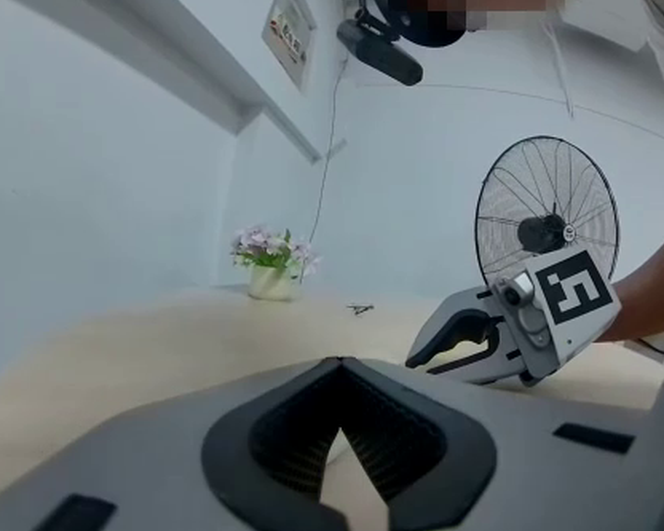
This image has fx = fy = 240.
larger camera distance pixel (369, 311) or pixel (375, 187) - Pixel (375, 187).
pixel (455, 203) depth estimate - 1.37 metres.
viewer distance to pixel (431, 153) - 1.38 metres.
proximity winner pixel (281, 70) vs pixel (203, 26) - Pixel (203, 26).
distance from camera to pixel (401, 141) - 1.43 metres.
